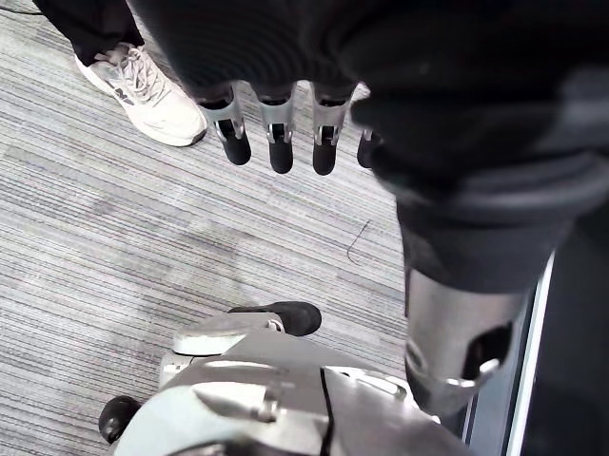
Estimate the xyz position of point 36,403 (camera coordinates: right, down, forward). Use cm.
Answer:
(-44.0, 26.8, 45.3)

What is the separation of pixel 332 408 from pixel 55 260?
0.58 metres

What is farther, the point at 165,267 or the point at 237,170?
the point at 237,170

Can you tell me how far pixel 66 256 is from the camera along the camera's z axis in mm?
495

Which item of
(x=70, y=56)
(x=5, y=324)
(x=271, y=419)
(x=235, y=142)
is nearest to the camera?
(x=271, y=419)

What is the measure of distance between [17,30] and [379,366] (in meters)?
0.95

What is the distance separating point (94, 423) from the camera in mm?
468

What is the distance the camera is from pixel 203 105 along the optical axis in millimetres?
134

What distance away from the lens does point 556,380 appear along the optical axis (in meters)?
0.51

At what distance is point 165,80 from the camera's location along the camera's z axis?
536 mm

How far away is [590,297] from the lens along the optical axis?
0.55 meters

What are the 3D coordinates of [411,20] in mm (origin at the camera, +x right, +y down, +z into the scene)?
(16, -35, 46)

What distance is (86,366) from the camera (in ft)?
1.57

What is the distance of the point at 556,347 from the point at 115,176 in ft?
2.82

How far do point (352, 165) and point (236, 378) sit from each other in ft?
1.93

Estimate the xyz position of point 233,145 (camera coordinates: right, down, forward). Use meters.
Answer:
(-0.048, -0.055, 0.176)

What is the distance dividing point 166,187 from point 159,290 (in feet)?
0.63

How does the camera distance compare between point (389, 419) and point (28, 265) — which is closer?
point (389, 419)

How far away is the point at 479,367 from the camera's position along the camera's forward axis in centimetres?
7.3

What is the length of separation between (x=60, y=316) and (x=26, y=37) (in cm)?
52.7

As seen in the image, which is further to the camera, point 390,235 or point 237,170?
point 390,235

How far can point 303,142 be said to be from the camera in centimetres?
63.0

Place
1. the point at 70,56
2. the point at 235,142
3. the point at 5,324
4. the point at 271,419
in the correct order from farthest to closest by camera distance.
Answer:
1. the point at 70,56
2. the point at 5,324
3. the point at 235,142
4. the point at 271,419
